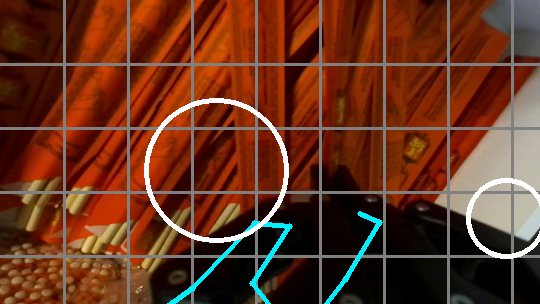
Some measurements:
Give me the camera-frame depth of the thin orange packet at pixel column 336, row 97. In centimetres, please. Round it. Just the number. 16
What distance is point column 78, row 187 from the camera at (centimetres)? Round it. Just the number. 17
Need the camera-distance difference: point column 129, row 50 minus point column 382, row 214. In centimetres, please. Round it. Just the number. 3
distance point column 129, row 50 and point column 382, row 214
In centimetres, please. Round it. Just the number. 14
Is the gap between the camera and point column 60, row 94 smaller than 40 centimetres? yes
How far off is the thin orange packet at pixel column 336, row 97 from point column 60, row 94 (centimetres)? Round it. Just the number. 14
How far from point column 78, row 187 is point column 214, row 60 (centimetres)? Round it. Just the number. 10
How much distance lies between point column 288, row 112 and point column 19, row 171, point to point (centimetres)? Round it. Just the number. 14
